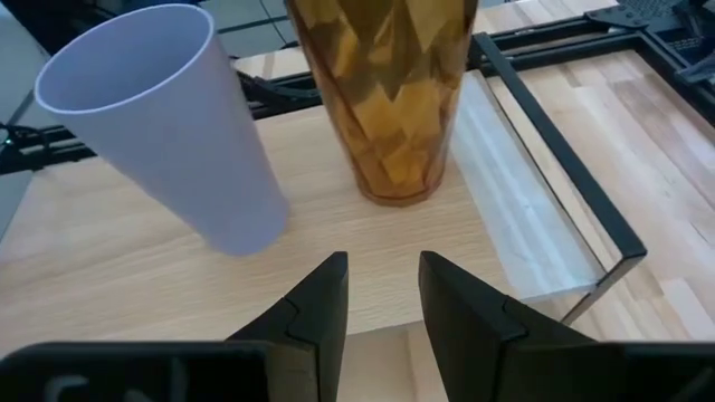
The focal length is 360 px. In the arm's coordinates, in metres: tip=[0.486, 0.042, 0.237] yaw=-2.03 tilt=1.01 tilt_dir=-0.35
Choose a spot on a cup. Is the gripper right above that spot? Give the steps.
Cup: pixel (172, 128)
Where the gripper would land: (407, 352)
Error right in the picture ≈ -0.085 m
Error up in the picture ≈ 0.063 m
Picture right, in the arm's axes = (cos(yaw), sin(yaw)) = (cos(-2.03), sin(-2.03)) = (-0.443, -0.896)
Picture up, in the arm's axes = (-sin(yaw), cos(yaw)) = (0.896, -0.443)
Move = error right · picture right + error up · picture up = -0.085 · (-0.443, -0.896) + 0.063 · (0.896, -0.443) = (0.094, 0.048) m
New position = tip + move = (0.486, 0.042) + (0.094, 0.048) = (0.580, 0.090) m
Length of the move = √(0.094² + 0.048²) = 0.106 m
Lined up (within 0.02 m)? 0.106 ≥ 0.02, so no
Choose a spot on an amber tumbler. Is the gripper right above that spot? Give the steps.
Amber tumbler: pixel (385, 46)
Where the gripper would land: (407, 352)
Error right in the picture ≈ 0.006 m, ignoring height (the point only appears left of the landing spot because of the viewpoint)
Error up in the picture ≈ 0.089 m
Picture right, in the arm's axes = (cos(yaw), sin(yaw)) = (cos(-2.03), sin(-2.03)) = (-0.443, -0.896)
Picture up, in the arm's axes = (-sin(yaw), cos(yaw)) = (0.896, -0.443)
Move = error right · picture right + error up · picture up = 0.006 · (-0.443, -0.896) + 0.089 · (0.896, -0.443) = (0.077, -0.045) m
New position = tip + move = (0.486, 0.042) + (0.077, -0.045) = (0.563, -0.003) m
Length of the move = √(0.077² + (-0.045)²) = 0.089 m
Lined up (within 0.02 m)? 0.089 ≥ 0.02, so no
